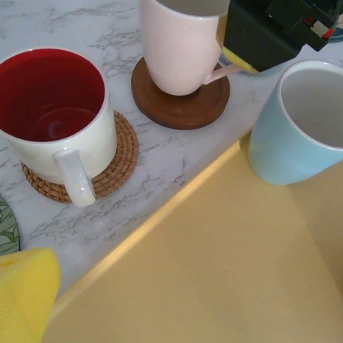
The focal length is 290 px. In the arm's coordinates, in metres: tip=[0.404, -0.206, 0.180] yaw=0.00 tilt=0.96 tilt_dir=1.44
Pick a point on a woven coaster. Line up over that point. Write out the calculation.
Woven coaster: pixel (117, 157)
Going straight down, the gripper lands at: (169, 289)
Gap right in the picture ~ -0.057 m
Gap up in the picture ~ 0.116 m
Picture right, in the arm's axes = (cos(yaw), sin(yaw)) = (cos(0.00), sin(0.00)) = (1.000, 0.000)
Picture up, in the arm's axes = (-sin(yaw), cos(yaw)) = (0.000, 1.000)
Move = gap right * picture right + gap up * picture up = -0.057 * (1.000, 0.000) + 0.116 * (0.000, 1.000) = (-0.057, 0.116) m
New position = tip + move = (0.404, -0.206) + (-0.057, 0.116) = (0.347, -0.090) m
Length of the move = sqrt((-0.057)**2 + 0.116**2) = 0.129 m
Lined up to begin with (within 0.02 m)? 0.129 >= 0.02, so no
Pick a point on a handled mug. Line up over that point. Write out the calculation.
Handled mug: pixel (48, 110)
Going straight down, the gripper lands at: (169, 289)
Gap right in the picture ~ -0.122 m
Gap up in the picture ~ 0.150 m
Picture right, in the arm's axes = (cos(yaw), sin(yaw)) = (cos(0.00), sin(0.00)) = (1.000, 0.000)
Picture up, in the arm's axes = (-sin(yaw), cos(yaw)) = (0.000, 1.000)
Move = gap right * picture right + gap up * picture up = -0.122 * (1.000, 0.000) + 0.150 * (0.000, 1.000) = (-0.122, 0.150) m
New position = tip + move = (0.404, -0.206) + (-0.122, 0.150) = (0.282, -0.056) m
Length of the move = sqrt((-0.122)**2 + 0.150**2) = 0.193 m
Lined up to begin with (within 0.02 m)? 0.193 >= 0.02, so no
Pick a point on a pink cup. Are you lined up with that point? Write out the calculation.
Pink cup: pixel (178, 44)
Going straight down, the gripper lands at: (169, 289)
Gap right in the picture ~ -0.010 m, ignoring height (the point only appears right of the landing spot because of the viewpoint)
Gap up in the picture ~ 0.176 m
Picture right, in the arm's axes = (cos(yaw), sin(yaw)) = (cos(0.00), sin(0.00)) = (1.000, 0.000)
Picture up, in the arm's axes = (-sin(yaw), cos(yaw)) = (0.000, 1.000)
Move = gap right * picture right + gap up * picture up = -0.010 * (1.000, 0.000) + 0.176 * (0.000, 1.000) = (-0.010, 0.176) m
New position = tip + move = (0.404, -0.206) + (-0.010, 0.176) = (0.394, -0.030) m
Length of the move = sqrt((-0.010)**2 + 0.176**2) = 0.176 m
Lined up (within 0.02 m)? 0.176 >= 0.02, so no
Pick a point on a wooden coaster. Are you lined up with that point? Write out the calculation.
Wooden coaster: pixel (180, 109)
Going straight down, the gripper lands at: (169, 289)
Gap right in the picture ~ 0.001 m
Gap up in the picture ~ 0.177 m
Picture right, in the arm's axes = (cos(yaw), sin(yaw)) = (cos(0.00), sin(0.00)) = (1.000, 0.000)
Picture up, in the arm's axes = (-sin(yaw), cos(yaw)) = (0.000, 1.000)
Move = gap right * picture right + gap up * picture up = 0.001 * (1.000, 0.000) + 0.177 * (0.000, 1.000) = (0.001, 0.177) m
New position = tip + move = (0.404, -0.206) + (0.001, 0.177) = (0.405, -0.029) m
Length of the move = sqrt(0.001**2 + 0.177**2) = 0.177 m
Lined up (within 0.02 m)? 0.177 >= 0.02, so no
